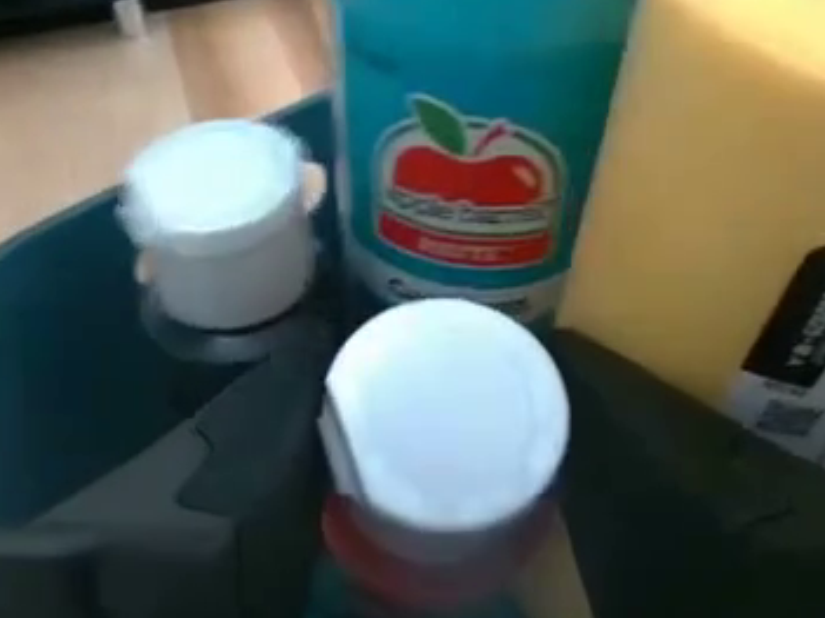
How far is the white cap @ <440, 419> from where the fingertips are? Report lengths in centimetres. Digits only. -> 2.6
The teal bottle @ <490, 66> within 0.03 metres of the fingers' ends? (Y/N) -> N
